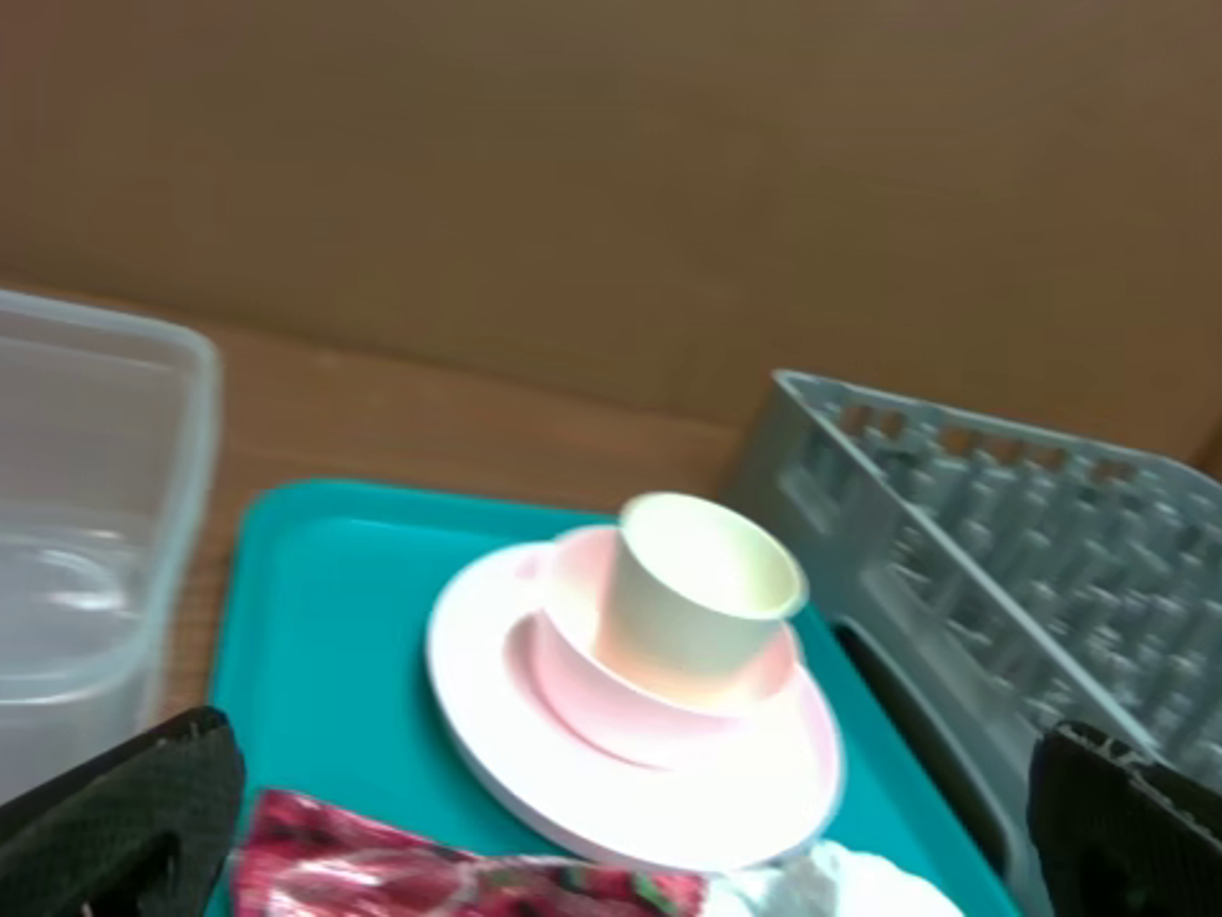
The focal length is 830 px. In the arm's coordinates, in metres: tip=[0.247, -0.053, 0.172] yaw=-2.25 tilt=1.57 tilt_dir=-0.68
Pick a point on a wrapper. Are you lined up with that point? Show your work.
Wrapper: pixel (434, 864)
Spot straight below the gripper: below the image
Offset right in the image: about -0.005 m
Offset up in the image: about 0.095 m
Image right, in the arm's axes = (cos(yaw), sin(yaw)) = (cos(-2.25), sin(-2.25)) = (-0.628, -0.778)
Image up, in the arm's axes = (-sin(yaw), cos(yaw)) = (0.778, -0.628)
Move = offset right * image right + offset up * image up = -0.005 * (-0.628, -0.778) + 0.095 * (0.778, -0.628) = (0.077, -0.056) m
Goal = tip + move = (0.247, -0.053) + (0.077, -0.056) = (0.324, -0.109) m
Length of the move = sqrt(0.077^2 + (-0.056)^2) = 0.095 m
Lined up (within 0.02 m)? 0.095 >= 0.02, so no
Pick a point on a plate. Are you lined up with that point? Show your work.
Plate: pixel (637, 780)
Spot straight below the gripper: below the image
Offset right in the image: about 0.065 m
Offset up in the image: about 0.163 m
Image right, in the arm's axes = (cos(yaw), sin(yaw)) = (cos(-2.25), sin(-2.25)) = (-0.628, -0.778)
Image up, in the arm's axes = (-sin(yaw), cos(yaw)) = (0.778, -0.628)
Move = offset right * image right + offset up * image up = 0.065 * (-0.628, -0.778) + 0.163 * (0.778, -0.628) = (0.086, -0.153) m
Goal = tip + move = (0.247, -0.053) + (0.086, -0.153) = (0.333, -0.206) m
Length of the move = sqrt(0.086^2 + (-0.153)^2) = 0.176 m
Lined up (within 0.02 m)? 0.176 >= 0.02, so no
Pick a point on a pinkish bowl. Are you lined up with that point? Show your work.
Pinkish bowl: pixel (584, 694)
Spot straight below the gripper: below the image
Offset right in the image: about 0.034 m
Offset up in the image: about 0.176 m
Image right, in the arm's axes = (cos(yaw), sin(yaw)) = (cos(-2.25), sin(-2.25)) = (-0.628, -0.778)
Image up, in the arm's axes = (-sin(yaw), cos(yaw)) = (0.778, -0.628)
Move = offset right * image right + offset up * image up = 0.034 * (-0.628, -0.778) + 0.176 * (0.778, -0.628) = (0.116, -0.137) m
Goal = tip + move = (0.247, -0.053) + (0.116, -0.137) = (0.363, -0.190) m
Length of the move = sqrt(0.116^2 + (-0.137)^2) = 0.180 m
Lined up (within 0.02 m)? 0.180 >= 0.02, so no
